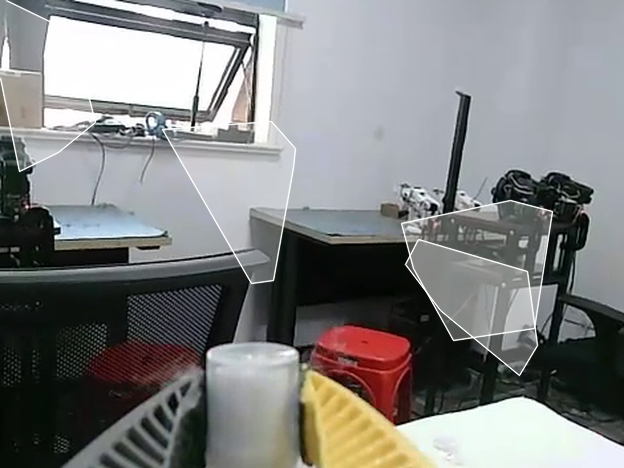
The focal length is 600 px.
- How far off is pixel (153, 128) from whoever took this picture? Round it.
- Estimated at 2.3 meters.
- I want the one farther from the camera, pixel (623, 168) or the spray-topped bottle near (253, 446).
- That's pixel (623, 168).
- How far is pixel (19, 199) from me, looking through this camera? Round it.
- Depth: 1.1 meters.
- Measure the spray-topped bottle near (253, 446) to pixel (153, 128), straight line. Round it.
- About 2.3 meters apart.
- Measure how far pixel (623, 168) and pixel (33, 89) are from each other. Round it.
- The distance is about 2.5 meters.
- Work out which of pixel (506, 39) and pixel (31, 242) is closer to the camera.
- It's pixel (31, 242).
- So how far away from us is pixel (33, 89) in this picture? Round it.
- 2.1 meters, roughly.
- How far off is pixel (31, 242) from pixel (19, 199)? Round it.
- Approximately 0.1 meters.
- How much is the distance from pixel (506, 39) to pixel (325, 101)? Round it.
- Best guess: 1.0 meters.
